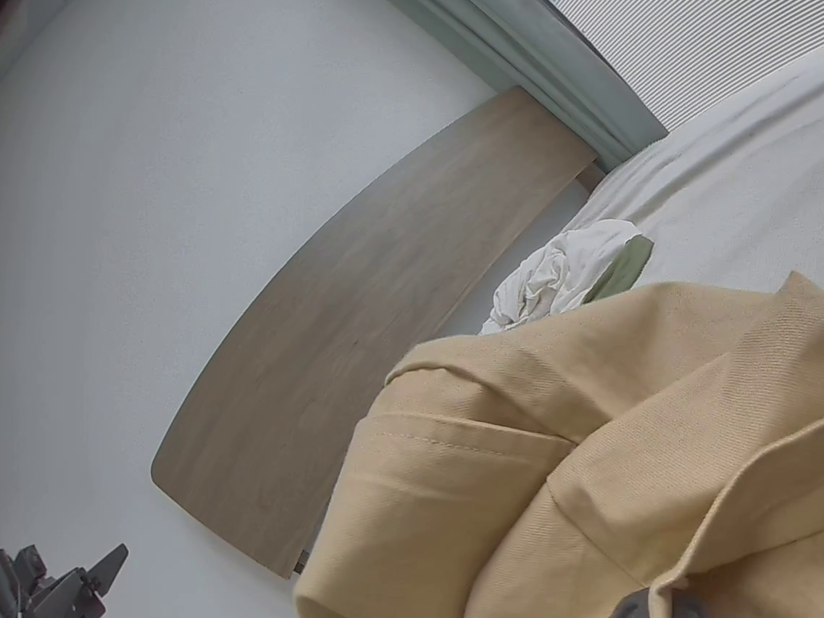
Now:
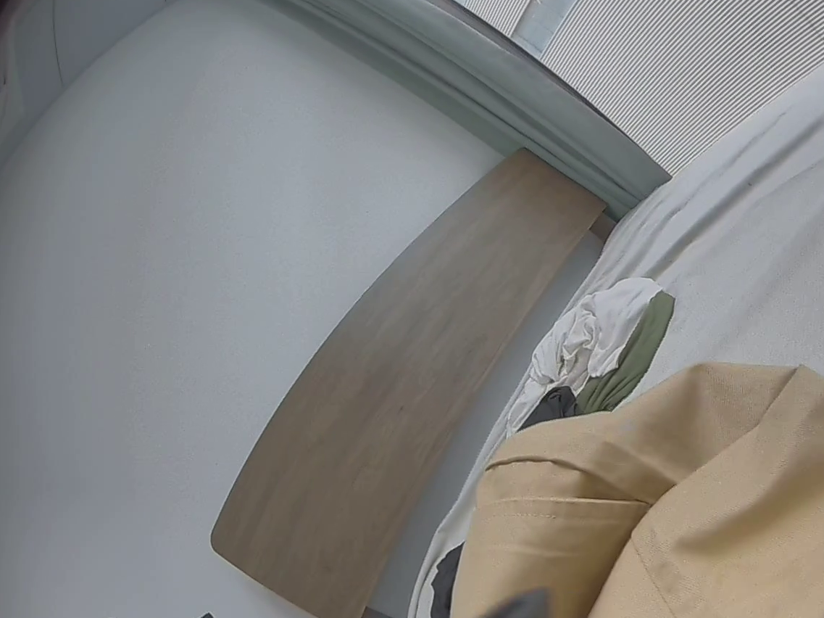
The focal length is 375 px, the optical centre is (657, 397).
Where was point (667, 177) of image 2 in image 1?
[666, 133]
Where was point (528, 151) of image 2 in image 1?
[524, 91]
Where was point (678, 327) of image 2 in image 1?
[654, 270]
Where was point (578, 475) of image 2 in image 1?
[478, 390]
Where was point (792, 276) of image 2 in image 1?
[786, 221]
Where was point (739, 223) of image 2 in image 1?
[733, 171]
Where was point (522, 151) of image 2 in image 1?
[517, 89]
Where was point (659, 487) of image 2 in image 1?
[589, 421]
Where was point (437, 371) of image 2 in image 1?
[397, 307]
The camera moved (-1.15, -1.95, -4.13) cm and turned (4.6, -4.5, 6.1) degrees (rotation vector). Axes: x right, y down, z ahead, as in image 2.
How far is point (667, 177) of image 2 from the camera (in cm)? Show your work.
Match in image 1: (666, 133)
Lens distortion: too large to triangulate
Depth by eye ≈ 115.9 cm
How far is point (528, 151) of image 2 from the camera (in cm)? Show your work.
Match in image 1: (524, 91)
Lens distortion: too large to triangulate
Depth by eye ≈ 116.8 cm
